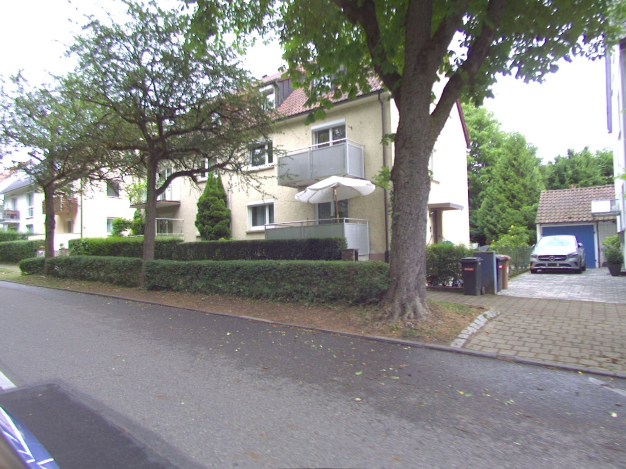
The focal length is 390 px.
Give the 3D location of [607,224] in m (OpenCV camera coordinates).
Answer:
(14.29, -0.48, 18.55)

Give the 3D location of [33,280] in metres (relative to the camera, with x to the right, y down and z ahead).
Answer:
(-11.83, 1.88, 16.88)

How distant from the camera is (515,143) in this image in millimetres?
24905

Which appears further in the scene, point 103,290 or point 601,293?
point 103,290

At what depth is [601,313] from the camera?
22.8 feet

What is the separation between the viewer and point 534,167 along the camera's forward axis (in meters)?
24.4

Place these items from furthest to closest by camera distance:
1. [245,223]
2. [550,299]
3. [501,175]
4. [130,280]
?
[501,175] > [245,223] > [130,280] > [550,299]

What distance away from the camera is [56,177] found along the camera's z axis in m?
15.9

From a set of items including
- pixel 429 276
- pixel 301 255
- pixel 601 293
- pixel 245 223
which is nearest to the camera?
pixel 429 276

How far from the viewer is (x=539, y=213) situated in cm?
2311

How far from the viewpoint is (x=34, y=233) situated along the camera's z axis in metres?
35.3

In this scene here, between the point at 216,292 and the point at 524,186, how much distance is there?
20999 millimetres

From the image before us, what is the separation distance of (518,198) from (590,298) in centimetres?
1703

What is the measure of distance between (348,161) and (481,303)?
764cm

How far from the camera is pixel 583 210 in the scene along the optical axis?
63.6ft

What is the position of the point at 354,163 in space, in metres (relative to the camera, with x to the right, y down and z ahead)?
(1.56, -2.59, 14.63)

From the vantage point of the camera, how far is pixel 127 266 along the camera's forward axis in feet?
41.2

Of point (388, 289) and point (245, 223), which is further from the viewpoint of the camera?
point (245, 223)

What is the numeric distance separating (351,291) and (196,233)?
15.8m

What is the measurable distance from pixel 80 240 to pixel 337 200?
1877 cm

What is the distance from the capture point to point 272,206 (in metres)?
18.9

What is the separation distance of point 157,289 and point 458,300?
858 centimetres

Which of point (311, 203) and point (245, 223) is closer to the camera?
point (311, 203)
